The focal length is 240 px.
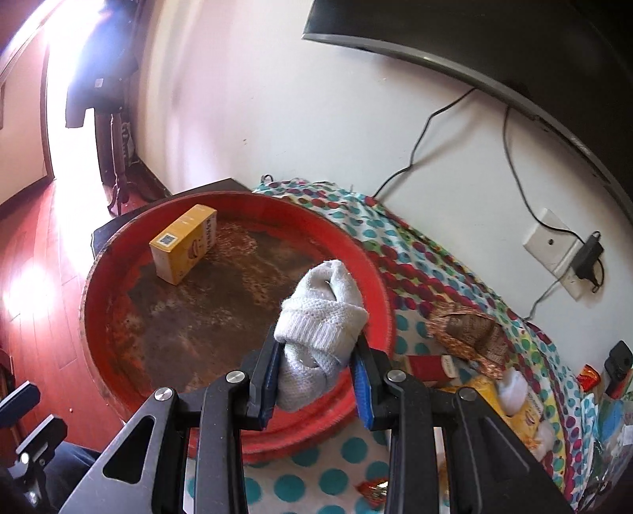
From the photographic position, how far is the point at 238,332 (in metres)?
0.22

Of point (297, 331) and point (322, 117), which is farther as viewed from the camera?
point (322, 117)

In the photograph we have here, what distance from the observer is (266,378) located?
0.08 metres

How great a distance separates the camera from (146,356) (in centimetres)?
17.0

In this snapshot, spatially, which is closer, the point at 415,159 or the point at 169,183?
the point at 415,159

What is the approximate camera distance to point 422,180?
0.40 meters

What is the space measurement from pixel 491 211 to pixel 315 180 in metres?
0.39

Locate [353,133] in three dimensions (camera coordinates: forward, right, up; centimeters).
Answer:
(43.8, 7.7, 27.4)

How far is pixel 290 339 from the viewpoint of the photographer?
0.09 meters

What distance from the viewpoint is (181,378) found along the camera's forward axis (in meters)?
0.17

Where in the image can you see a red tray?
(99,336)

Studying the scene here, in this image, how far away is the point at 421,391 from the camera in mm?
68

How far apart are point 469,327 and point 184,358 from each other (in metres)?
0.29

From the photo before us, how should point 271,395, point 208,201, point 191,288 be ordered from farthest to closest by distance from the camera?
point 208,201 > point 191,288 > point 271,395

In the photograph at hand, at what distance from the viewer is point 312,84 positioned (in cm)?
43.1

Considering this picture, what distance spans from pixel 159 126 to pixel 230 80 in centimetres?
81.8

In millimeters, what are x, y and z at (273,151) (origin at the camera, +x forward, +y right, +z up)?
(592, -111, 313)

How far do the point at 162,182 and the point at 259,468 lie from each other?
1.62 meters
